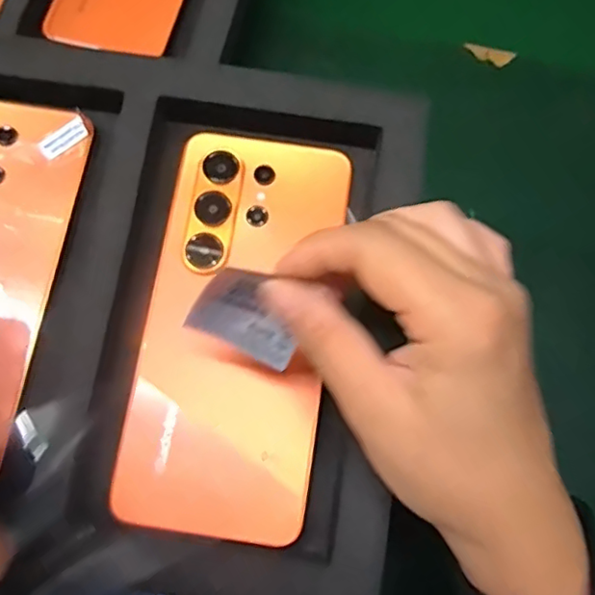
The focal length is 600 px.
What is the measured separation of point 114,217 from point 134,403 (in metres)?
0.079

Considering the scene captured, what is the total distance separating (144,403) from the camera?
0.246 meters

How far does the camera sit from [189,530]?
236 mm

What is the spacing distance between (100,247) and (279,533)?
0.137 meters

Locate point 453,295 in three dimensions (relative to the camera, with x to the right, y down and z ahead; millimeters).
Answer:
(44, -1, 169)

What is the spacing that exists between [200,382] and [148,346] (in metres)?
0.027

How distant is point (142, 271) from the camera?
0.251m

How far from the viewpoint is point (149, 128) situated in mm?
265

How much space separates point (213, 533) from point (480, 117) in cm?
32.2

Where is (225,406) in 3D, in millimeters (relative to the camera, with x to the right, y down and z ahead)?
(-30, 46, 251)

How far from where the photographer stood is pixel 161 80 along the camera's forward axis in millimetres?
269

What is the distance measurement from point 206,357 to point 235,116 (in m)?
0.108

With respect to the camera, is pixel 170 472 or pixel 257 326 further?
pixel 170 472

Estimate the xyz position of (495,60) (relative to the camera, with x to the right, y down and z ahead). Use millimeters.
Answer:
(139, -167, 423)

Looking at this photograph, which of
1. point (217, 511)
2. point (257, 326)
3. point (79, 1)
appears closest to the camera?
point (257, 326)

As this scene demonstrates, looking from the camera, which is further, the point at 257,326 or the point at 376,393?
the point at 257,326

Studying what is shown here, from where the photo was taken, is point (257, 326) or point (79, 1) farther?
point (79, 1)

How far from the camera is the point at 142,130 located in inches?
10.40

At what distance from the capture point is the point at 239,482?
0.243 meters

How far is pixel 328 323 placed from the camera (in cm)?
19.1

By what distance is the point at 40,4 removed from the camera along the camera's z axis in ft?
1.186

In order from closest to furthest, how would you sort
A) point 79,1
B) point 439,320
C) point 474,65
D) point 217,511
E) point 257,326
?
1. point 439,320
2. point 257,326
3. point 217,511
4. point 79,1
5. point 474,65

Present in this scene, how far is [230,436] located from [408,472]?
92 mm
